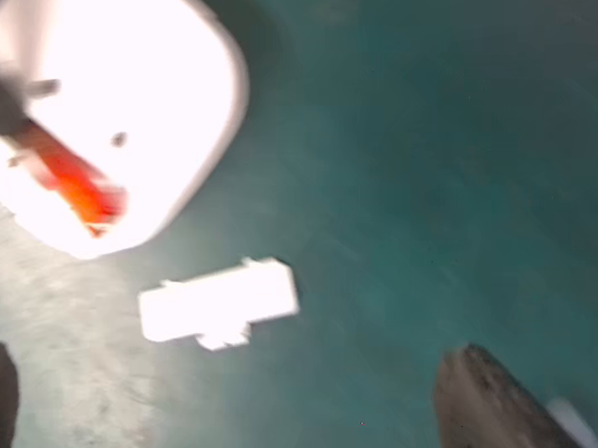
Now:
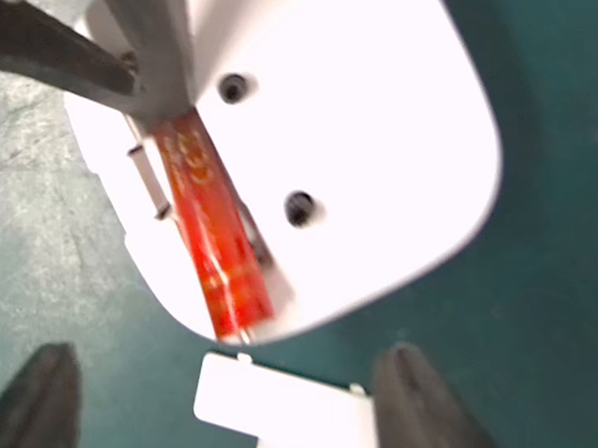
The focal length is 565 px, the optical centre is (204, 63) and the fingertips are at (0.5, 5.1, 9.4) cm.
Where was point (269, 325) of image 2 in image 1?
[122, 220]
